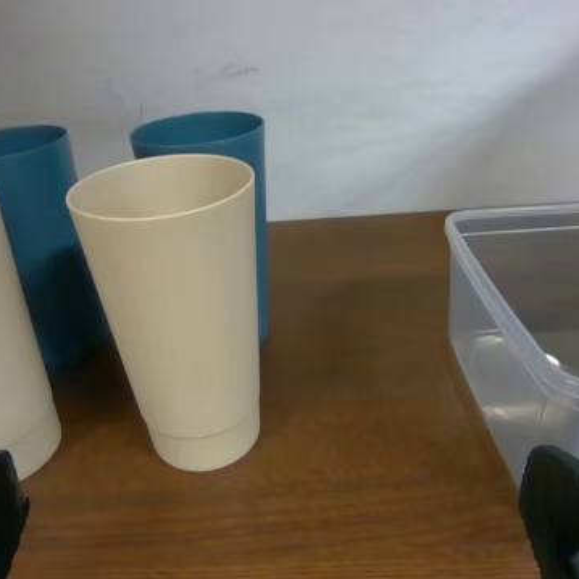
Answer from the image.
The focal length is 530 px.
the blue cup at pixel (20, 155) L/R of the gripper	left
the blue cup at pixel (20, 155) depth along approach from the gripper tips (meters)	0.257
